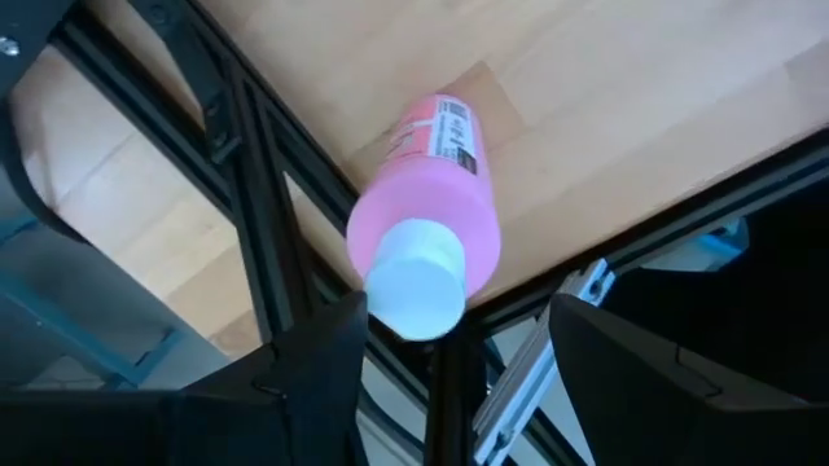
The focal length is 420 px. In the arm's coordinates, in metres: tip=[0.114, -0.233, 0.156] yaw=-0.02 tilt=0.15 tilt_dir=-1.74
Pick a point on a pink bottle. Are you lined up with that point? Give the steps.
Pink bottle: at (434, 194)
Spot straight below the gripper: (457, 308)
Offset right in the picture ≈ -0.006 m
Offset up in the picture ≈ 0.021 m
Picture right, in the arm's axes = (cos(yaw), sin(yaw)) = (cos(-0.02), sin(-0.02)) = (1.000, -0.020)
Picture up, in the arm's axes = (-sin(yaw), cos(yaw)) = (0.020, 1.000)
Move = offset right × picture right + offset up × picture up = -0.006 × (1.000, -0.020) + 0.021 × (0.020, 1.000) = (-0.006, 0.021) m
Target = tip + move = (0.114, -0.233) + (-0.006, 0.021) = (0.108, -0.212) m
Length of the move = √((-0.006)² + 0.021²) = 0.022 m
Lined up (within 0.02 m)? 0.022 ≥ 0.02, so no
